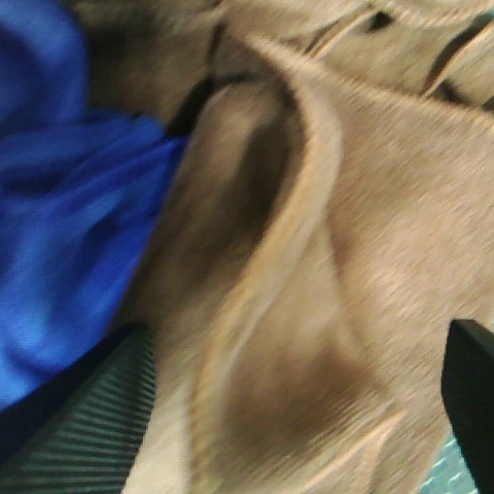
the blue cloth at <69, 179> left/right of gripper: left
remaining fingertip advance to the bunched-up brown cloth at <348, 210>: 8 cm
in-plane offset from the gripper's centerline to the bunched-up brown cloth at <348, 210>: 2 cm right, then 1 cm up
the blue cloth at <69, 179> distance to camera: 12 cm
